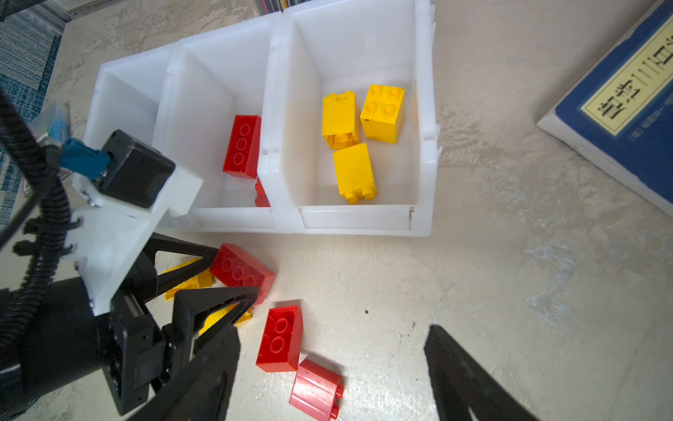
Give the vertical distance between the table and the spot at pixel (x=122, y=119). roughly 55mm
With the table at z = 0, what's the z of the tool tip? roughly 136mm
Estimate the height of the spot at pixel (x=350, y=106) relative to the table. roughly 37mm
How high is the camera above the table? roughly 233mm
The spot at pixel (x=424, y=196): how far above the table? roughly 58mm
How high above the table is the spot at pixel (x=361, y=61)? roughly 21mm
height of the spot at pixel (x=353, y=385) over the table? roughly 0mm
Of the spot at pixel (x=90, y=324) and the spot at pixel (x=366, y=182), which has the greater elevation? the spot at pixel (x=90, y=324)
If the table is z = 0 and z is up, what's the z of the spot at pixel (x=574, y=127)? roughly 20mm
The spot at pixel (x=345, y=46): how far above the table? roughly 43mm
